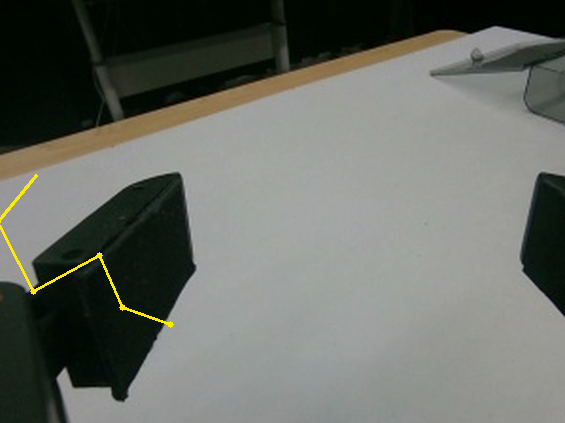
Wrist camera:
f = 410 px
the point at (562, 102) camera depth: 36.1 cm
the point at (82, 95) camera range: 173.9 cm
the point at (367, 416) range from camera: 17.0 cm
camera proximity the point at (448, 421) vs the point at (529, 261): The point at (529, 261)
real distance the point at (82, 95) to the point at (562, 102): 177.6 cm
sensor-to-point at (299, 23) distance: 212.7 cm
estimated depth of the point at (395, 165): 33.4 cm
